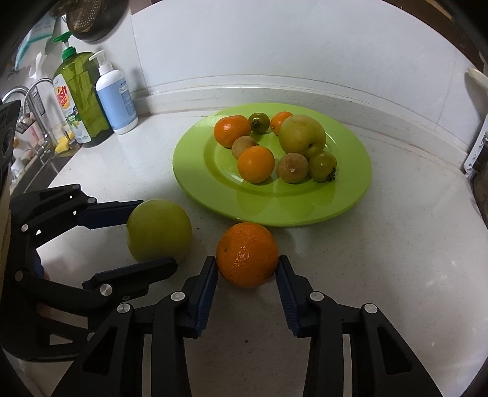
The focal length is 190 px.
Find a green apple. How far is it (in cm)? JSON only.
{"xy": [158, 225], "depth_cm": 10.7}
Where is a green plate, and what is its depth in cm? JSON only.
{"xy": [204, 167], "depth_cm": 18.7}
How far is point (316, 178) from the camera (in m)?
0.166
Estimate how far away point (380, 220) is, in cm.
15.0
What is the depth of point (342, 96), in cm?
23.4
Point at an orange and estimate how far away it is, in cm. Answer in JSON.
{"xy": [246, 248], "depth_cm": 10.3}
